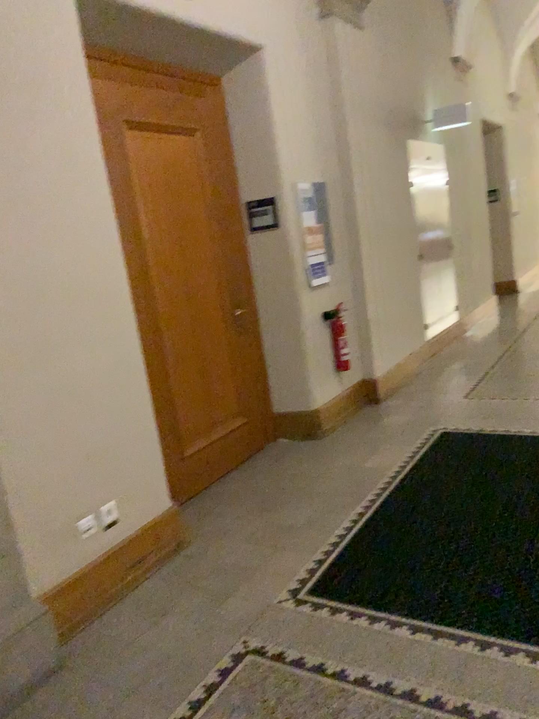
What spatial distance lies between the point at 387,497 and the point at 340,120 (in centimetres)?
322

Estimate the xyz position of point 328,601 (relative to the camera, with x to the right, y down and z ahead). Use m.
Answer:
(0.24, 1.00, 2.38)

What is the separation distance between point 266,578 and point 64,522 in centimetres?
90

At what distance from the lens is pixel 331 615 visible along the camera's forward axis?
2.30 meters

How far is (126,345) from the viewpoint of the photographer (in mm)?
2828

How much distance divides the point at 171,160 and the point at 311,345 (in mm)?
1624

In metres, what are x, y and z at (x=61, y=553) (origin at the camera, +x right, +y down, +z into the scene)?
(-0.85, 0.83, 2.45)

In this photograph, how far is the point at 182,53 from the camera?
139 inches

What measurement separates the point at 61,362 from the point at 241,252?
1977 millimetres

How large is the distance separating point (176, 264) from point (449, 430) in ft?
7.06

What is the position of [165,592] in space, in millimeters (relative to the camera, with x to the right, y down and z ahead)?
(-454, 1066, 2633)

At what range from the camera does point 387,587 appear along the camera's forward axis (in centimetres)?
242

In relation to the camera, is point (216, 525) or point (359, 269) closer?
point (216, 525)

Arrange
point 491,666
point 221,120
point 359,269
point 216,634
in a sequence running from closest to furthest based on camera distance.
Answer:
point 491,666
point 216,634
point 221,120
point 359,269

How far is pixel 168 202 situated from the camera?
3574 millimetres

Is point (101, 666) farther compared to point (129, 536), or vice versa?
point (129, 536)

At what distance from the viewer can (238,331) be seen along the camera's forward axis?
4.17 metres

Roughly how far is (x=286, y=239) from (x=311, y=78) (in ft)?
4.54

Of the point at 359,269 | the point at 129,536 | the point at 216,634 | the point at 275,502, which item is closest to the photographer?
the point at 216,634

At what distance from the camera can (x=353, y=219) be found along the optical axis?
16.3 ft

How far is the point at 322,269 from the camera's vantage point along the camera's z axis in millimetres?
4602

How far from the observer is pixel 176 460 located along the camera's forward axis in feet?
11.6

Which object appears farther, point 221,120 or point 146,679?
point 221,120
